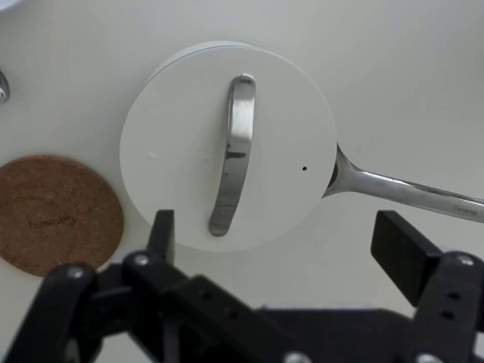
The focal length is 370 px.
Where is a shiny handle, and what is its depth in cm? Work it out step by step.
Location: (243, 84)
Opposite edges: (222, 235), (247, 75)
Size in the image = sqrt((247 - 222)**2 + (235 - 75)**2) = 162 px
True size ~ 14.6 cm
Distance from the camera = focal length * true size / size in the image = 370 * 14.6 / 162 = 33.3 cm
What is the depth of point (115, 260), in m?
0.525
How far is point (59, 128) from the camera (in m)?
0.442
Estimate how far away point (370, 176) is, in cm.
37.1
